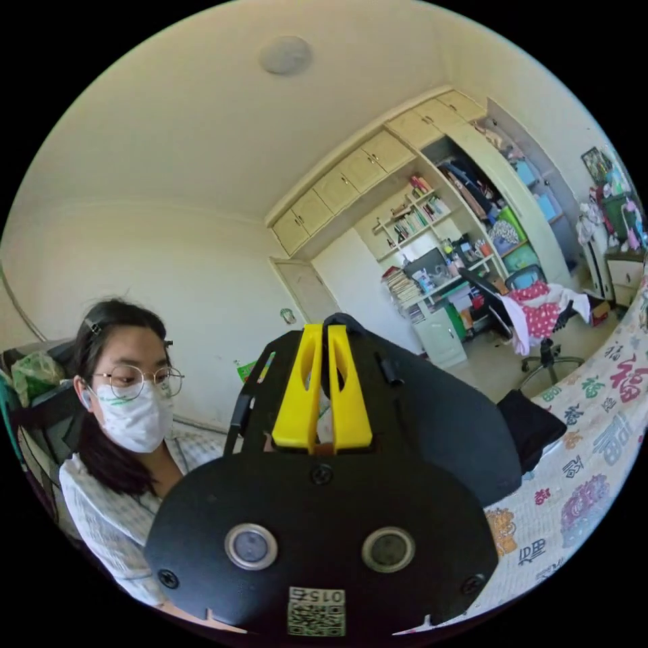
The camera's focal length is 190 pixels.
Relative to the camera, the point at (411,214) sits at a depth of 200 cm.
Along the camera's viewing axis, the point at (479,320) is 188 cm out.
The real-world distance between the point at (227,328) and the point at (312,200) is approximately 194 cm.
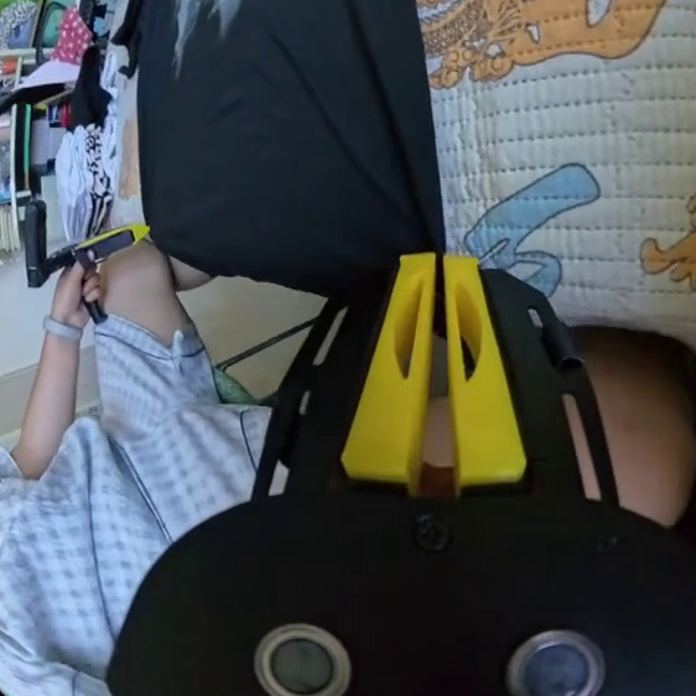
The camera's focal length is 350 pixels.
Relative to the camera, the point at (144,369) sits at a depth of 42 cm.
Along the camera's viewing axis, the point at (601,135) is 9 cm out.
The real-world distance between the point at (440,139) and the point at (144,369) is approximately 43 cm.
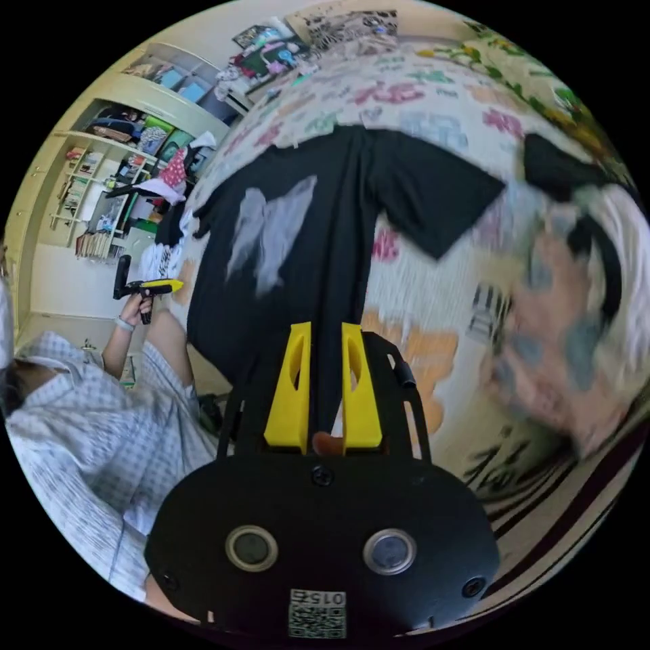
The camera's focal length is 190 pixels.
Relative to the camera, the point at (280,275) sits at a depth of 31 cm.
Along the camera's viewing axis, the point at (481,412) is 17 cm out.
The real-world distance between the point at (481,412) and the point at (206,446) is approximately 50 cm.
